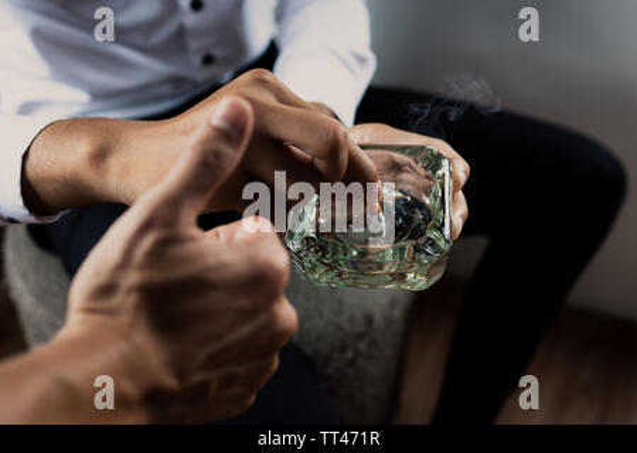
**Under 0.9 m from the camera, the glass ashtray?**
Yep

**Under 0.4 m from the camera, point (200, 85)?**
Nope

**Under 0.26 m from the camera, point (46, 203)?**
Nope

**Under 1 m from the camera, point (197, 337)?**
Yep

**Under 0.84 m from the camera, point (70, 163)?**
Yep

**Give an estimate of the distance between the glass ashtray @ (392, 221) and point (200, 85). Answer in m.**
Roughly 0.275 m

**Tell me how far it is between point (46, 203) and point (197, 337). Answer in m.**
Roughly 0.221 m

